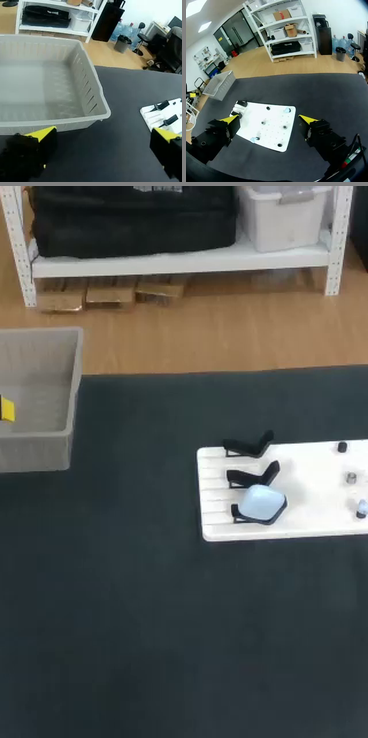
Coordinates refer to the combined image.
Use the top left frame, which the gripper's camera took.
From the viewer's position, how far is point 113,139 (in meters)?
0.276

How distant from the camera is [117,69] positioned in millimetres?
465

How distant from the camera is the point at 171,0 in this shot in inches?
72.70

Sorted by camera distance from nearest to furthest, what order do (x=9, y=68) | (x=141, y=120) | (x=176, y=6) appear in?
(x=9, y=68) → (x=141, y=120) → (x=176, y=6)

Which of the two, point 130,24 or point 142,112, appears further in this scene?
point 130,24

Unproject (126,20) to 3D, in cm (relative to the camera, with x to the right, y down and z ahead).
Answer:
(67.5, -135.7, 216.3)

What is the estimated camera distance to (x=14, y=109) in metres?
0.242

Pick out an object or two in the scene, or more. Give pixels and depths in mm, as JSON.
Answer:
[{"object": "gray box", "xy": [18, 116], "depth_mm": 237}]

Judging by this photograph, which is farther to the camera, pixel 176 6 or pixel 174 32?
pixel 176 6

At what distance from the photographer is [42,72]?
334 mm

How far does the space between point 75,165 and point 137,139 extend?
0.560ft

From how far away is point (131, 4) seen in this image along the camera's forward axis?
1.894 m

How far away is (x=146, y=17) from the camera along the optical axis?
7.099ft

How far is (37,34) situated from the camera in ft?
5.337

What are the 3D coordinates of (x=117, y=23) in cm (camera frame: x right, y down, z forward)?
(42.5, -113.4, 194.1)

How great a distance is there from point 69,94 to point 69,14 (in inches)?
74.27

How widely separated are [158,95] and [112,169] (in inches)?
13.80

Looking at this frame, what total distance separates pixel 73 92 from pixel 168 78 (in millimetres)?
521
